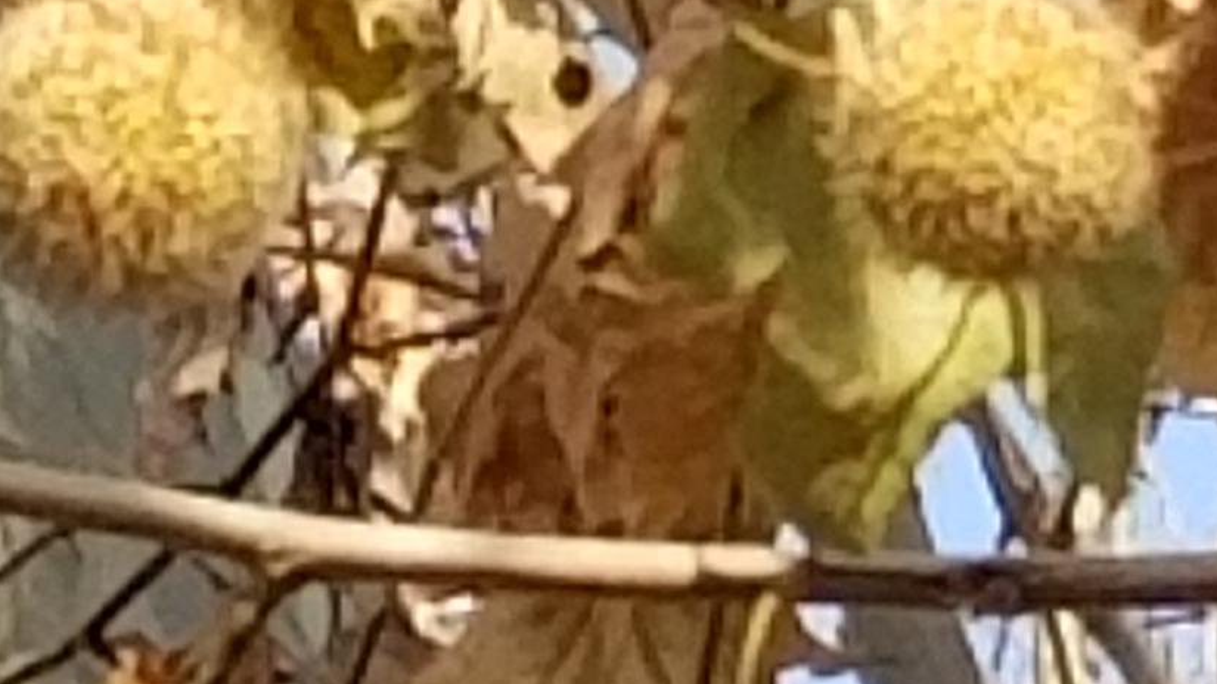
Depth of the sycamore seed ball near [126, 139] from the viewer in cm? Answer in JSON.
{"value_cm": 58.0}
